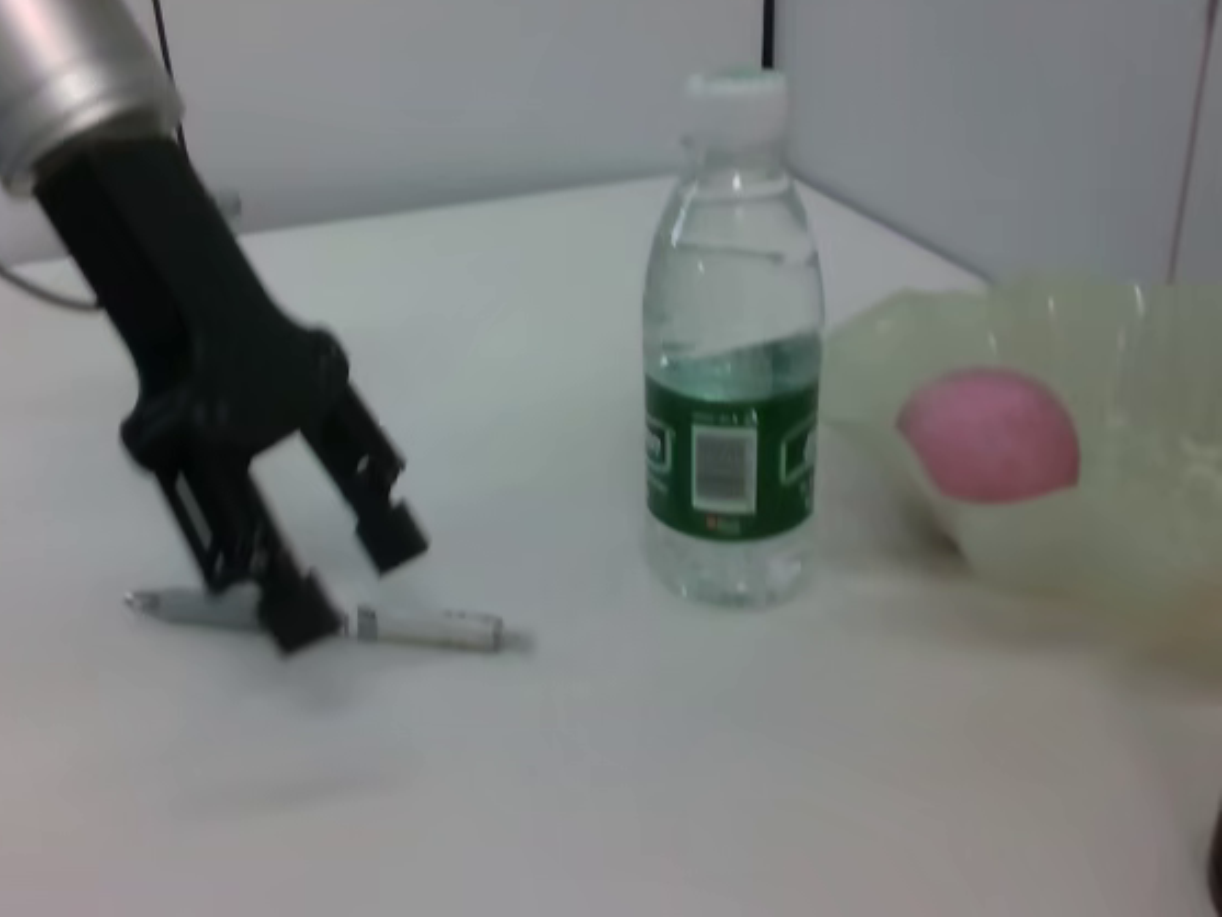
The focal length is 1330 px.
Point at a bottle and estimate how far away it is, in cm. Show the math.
Pixel: (731, 308)
Endpoints: (733, 73), (733, 604)
Span in the image = 604 - 73 = 531 px
Actual span ≈ 18.3 cm
Depth = focal length * actual span / span in the image = 1330 * 18.3 / 531 = 45.8 cm
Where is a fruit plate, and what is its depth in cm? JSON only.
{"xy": [1126, 545], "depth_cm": 41.7}
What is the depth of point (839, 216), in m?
0.86
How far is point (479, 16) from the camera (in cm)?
88.2
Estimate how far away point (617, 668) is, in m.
0.45
